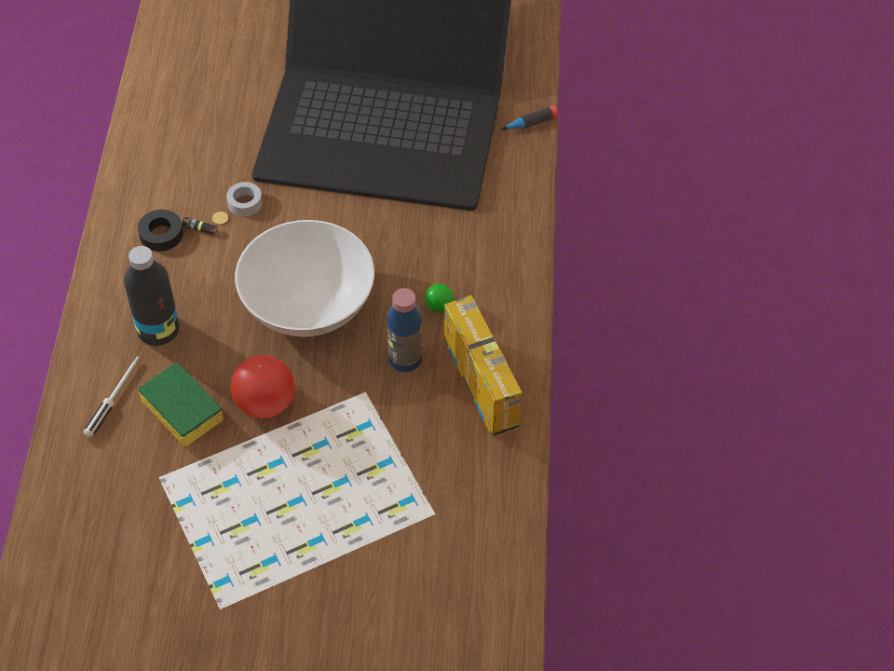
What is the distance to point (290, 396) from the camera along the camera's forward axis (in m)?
2.071

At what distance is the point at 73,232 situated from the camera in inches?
126.87

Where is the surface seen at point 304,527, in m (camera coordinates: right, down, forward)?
(-0.181, 0.245, 2.006)

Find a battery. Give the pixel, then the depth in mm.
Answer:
(199,225), 2278 mm

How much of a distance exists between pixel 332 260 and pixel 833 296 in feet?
4.269

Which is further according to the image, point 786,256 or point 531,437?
point 786,256

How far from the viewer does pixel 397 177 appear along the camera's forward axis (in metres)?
2.336

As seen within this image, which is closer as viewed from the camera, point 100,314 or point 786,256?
point 100,314

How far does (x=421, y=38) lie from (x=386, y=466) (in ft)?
2.373

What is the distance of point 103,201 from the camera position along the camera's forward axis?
232.0 cm

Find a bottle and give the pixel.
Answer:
[404, 332]

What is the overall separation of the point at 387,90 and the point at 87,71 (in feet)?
4.210

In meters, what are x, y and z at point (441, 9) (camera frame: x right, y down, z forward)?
(-0.008, -0.496, 2.400)

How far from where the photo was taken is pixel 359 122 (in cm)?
239.8

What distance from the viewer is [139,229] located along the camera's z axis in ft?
7.432

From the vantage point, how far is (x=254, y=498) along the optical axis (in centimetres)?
203.1

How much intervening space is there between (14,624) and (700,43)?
221.2 cm

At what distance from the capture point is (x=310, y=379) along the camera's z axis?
2139mm

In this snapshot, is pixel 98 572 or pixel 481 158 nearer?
pixel 98 572
